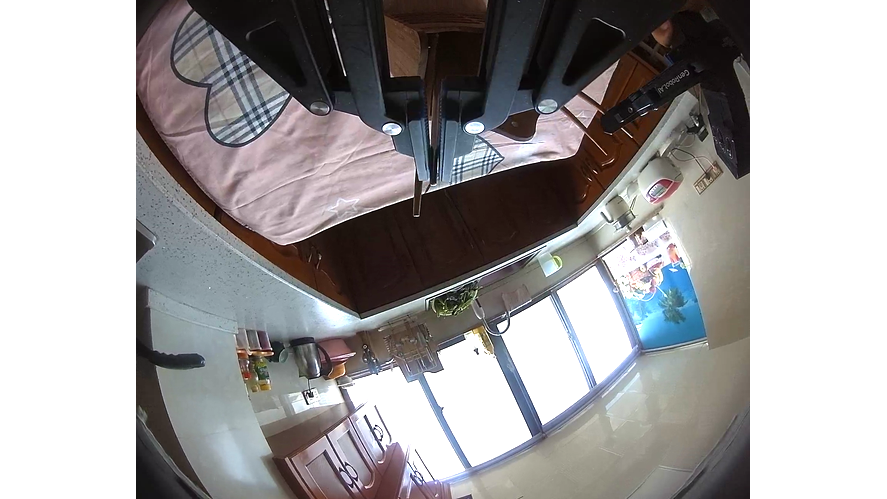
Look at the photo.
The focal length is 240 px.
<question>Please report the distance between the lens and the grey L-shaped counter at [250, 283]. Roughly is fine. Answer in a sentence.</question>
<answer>I'd say 0.4 m.</answer>
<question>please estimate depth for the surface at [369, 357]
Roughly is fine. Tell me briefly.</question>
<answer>Looks like 1.3 m.</answer>
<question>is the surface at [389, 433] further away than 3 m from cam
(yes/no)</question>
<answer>no</answer>
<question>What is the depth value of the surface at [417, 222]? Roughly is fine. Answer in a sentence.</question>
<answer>It's roughly 1.3 m from the lens.</answer>
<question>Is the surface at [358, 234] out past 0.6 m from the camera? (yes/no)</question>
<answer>yes</answer>
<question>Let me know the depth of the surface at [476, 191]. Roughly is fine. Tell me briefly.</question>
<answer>About 1.4 m.</answer>
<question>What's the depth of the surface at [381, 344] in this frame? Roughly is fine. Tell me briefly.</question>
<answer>Somewhere near 1.4 m.</answer>
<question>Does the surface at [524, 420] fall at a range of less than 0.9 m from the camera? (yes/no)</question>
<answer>no</answer>
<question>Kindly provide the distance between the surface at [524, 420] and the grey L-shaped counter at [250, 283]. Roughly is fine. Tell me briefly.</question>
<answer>roughly 2.1 m</answer>
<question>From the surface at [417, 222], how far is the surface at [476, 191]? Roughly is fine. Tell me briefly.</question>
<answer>Best guess: 0.4 m.</answer>
